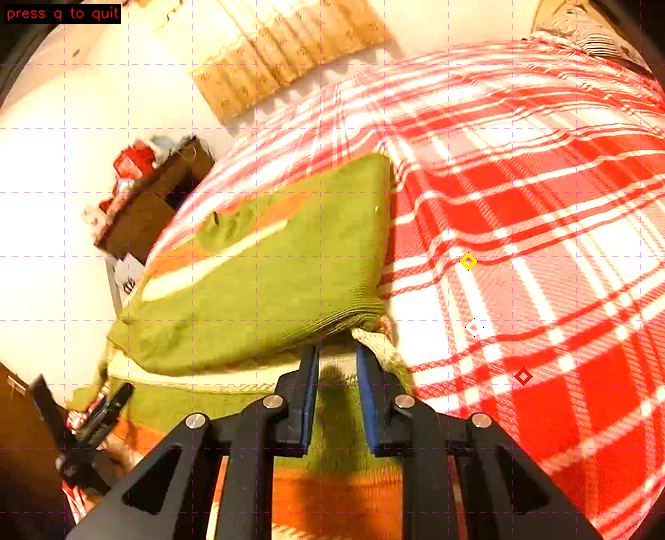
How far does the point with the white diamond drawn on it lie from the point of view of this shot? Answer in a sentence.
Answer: The depth is 111 mm.
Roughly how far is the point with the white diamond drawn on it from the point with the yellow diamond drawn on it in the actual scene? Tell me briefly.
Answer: roughly 41 mm
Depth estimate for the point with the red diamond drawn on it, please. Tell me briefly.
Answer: 87 mm.
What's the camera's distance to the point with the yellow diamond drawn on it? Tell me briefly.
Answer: Somewhere near 132 mm.
